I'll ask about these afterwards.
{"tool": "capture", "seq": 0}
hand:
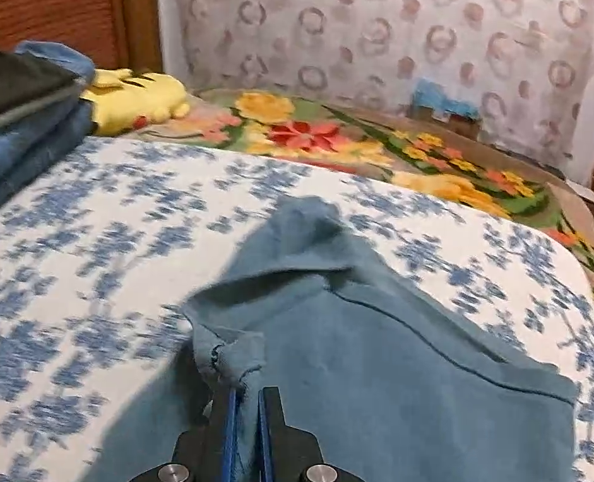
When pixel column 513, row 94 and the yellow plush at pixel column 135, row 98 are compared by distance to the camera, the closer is the yellow plush at pixel column 135, row 98.
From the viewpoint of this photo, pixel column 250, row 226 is 0.270 metres away.
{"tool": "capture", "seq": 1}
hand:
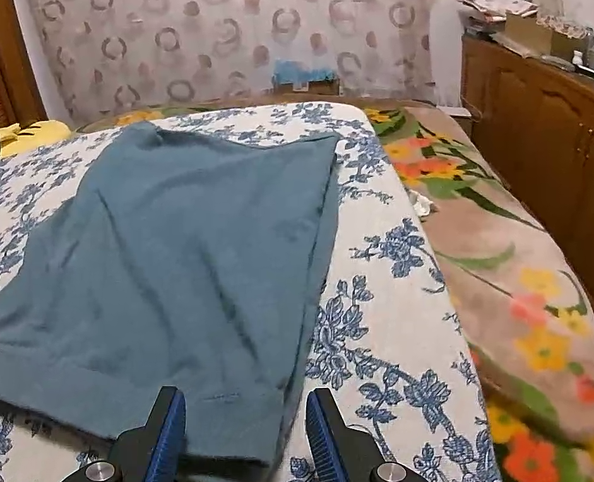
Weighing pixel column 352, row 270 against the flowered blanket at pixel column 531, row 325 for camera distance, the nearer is pixel column 352, row 270.
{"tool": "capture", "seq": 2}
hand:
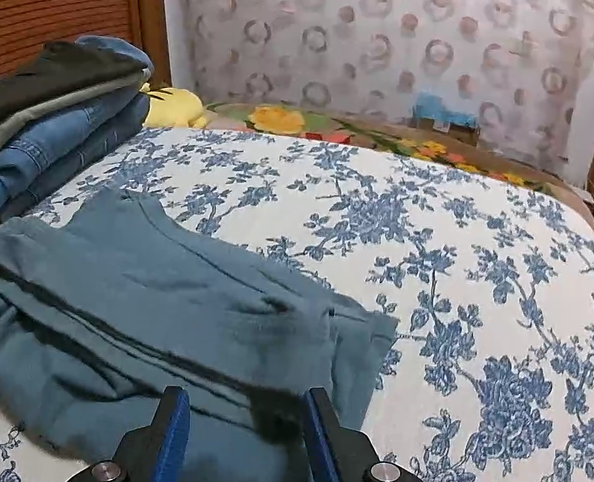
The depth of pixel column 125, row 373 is 0.147 metres.
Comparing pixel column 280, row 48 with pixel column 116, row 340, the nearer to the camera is pixel column 116, row 340.
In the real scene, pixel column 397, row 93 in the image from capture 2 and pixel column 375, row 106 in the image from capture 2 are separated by 0.136 metres, point to point.
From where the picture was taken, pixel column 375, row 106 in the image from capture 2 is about 1.945 metres away.
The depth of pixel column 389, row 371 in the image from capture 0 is 0.169 metres.
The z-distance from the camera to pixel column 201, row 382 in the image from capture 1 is 0.162 metres.
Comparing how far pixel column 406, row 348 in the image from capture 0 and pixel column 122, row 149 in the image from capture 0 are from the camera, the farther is pixel column 122, row 149 in the image from capture 0.
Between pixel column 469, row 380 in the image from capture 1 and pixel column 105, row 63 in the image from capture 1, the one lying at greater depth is pixel column 105, row 63 in the image from capture 1.
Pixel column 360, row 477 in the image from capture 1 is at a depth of 0.075 metres.
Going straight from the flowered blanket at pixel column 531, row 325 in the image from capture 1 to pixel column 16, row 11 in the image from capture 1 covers 2.634 metres.
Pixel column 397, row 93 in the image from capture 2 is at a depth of 1.876 metres.
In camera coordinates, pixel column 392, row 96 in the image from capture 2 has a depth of 1.891 metres.
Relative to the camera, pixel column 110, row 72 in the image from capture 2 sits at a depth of 0.368 metres.
